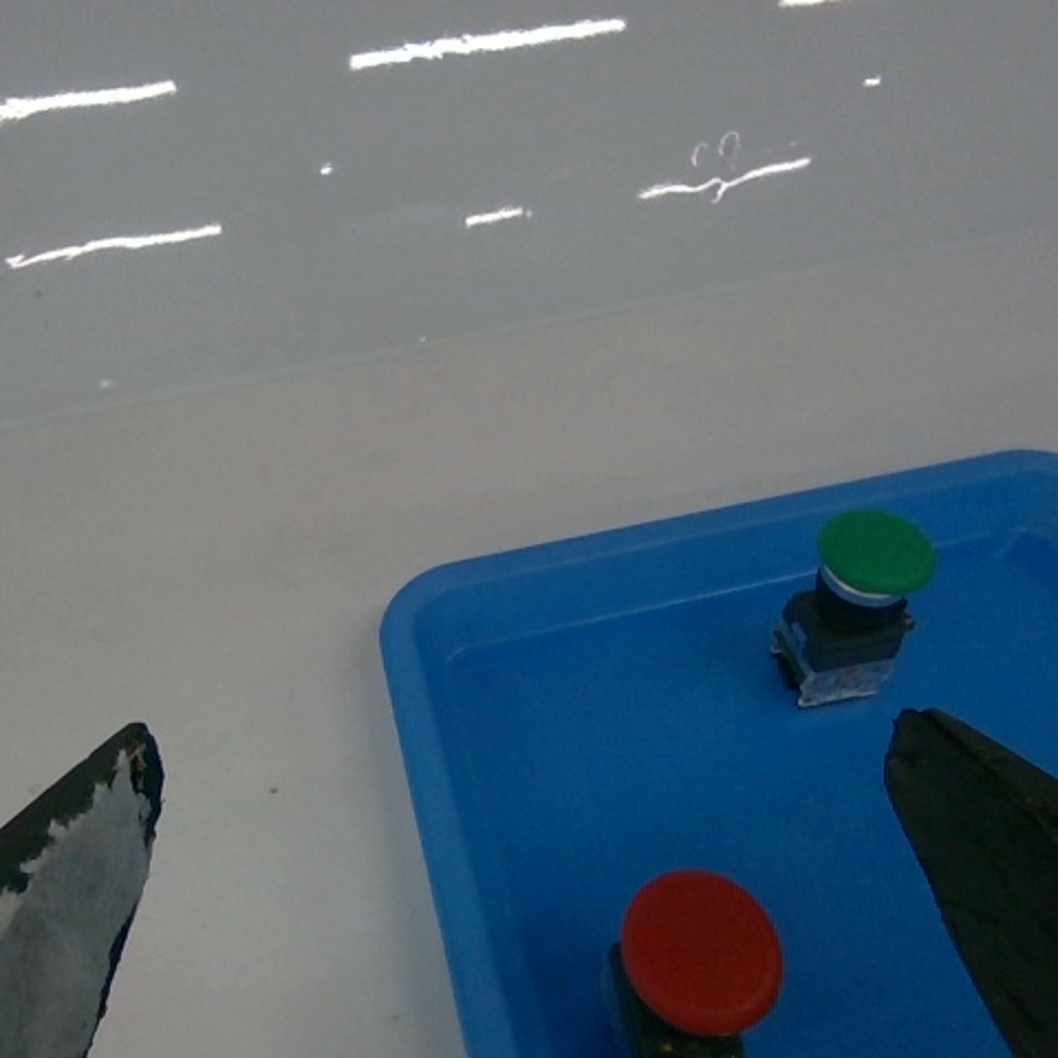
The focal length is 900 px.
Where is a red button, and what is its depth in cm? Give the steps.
Location: (699, 951)
Edge pixels: (650, 1006), (756, 900)
Apparent span = √((756 − 650)² + (1006 − 900)²) = 150 px
Actual span ≈ 3.7 cm
Distance = focal length × actual span / apparent span = 900 × 3.7 / 150 = 22.2 cm
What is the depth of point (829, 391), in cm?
48.7
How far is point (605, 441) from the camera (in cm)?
46.7
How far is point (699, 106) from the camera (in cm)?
52.6
